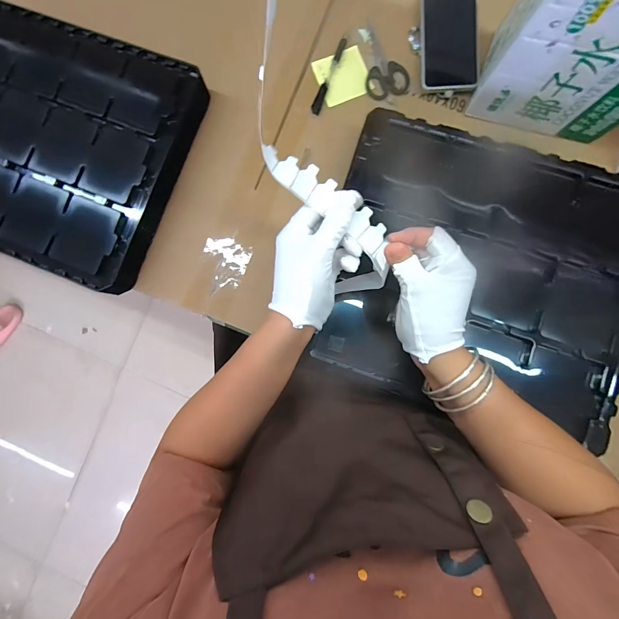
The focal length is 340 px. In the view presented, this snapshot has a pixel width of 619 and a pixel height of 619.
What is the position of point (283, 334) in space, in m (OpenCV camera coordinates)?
(-0.025, 0.022, 0.310)

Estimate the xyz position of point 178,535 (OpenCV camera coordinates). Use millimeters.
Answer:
(-103, 176, 262)

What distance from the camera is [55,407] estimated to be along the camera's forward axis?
55.34 inches

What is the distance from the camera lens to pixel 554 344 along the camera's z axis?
0.42 meters

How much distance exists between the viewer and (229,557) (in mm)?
237

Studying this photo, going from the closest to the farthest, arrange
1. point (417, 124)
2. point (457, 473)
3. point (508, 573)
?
point (508, 573) → point (457, 473) → point (417, 124)

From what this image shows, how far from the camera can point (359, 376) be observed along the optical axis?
0.42 m

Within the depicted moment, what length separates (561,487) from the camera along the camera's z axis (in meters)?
0.32

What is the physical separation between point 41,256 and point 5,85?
26.1cm

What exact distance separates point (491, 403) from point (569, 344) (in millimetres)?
162

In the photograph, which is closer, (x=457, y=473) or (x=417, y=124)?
(x=457, y=473)

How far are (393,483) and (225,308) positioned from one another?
33.4 cm

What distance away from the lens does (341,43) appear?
51.3cm

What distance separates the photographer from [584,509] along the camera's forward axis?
1.031 ft

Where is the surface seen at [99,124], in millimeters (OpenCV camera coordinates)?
(-300, -264, 454)

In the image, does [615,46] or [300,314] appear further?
[615,46]

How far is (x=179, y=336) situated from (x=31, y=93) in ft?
3.26

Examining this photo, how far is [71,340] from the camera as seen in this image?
1270 millimetres

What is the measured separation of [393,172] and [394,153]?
0.074 ft

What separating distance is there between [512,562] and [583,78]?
0.50 meters

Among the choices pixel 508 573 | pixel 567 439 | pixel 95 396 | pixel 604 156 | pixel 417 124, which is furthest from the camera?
pixel 95 396

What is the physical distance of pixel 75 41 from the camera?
0.47 m

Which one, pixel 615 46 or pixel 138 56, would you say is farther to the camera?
pixel 138 56
